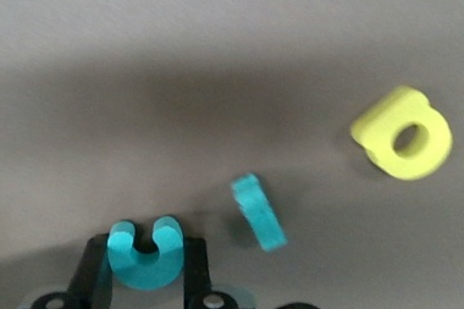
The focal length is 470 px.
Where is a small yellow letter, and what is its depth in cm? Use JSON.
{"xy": [406, 109], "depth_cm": 14.5}
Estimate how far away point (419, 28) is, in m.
0.147
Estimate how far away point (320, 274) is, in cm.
16.1
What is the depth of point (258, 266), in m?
0.160
